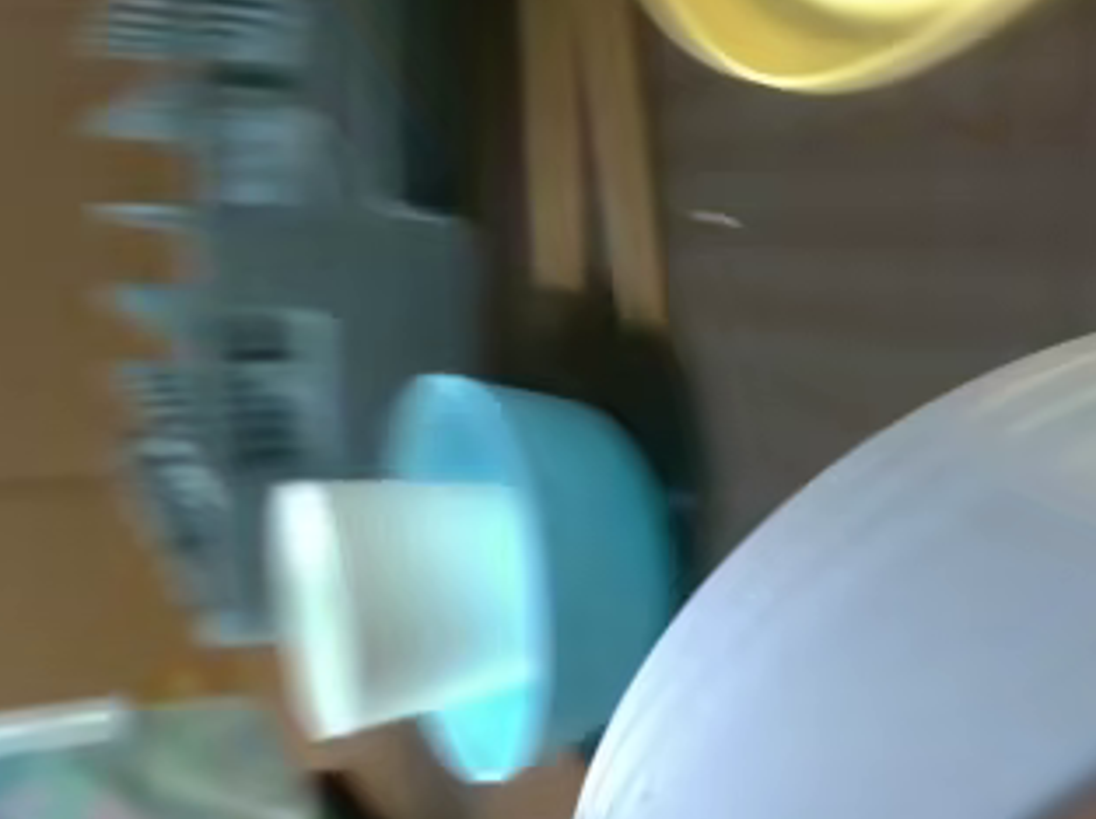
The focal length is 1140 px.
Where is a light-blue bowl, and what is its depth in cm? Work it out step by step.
Location: (474, 432)
Opposite edges: (515, 389), (562, 743)
Size in pixels = √((562 - 515)² + (743 - 389)²) = 357 px
Physical size ≈ 9.5 cm
Distance from the camera = focal length × physical size / size in pixels = 1140 × 9.5 / 357 = 30.3 cm
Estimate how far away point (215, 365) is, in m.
0.406
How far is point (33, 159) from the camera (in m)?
0.870
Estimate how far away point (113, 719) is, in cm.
98.9
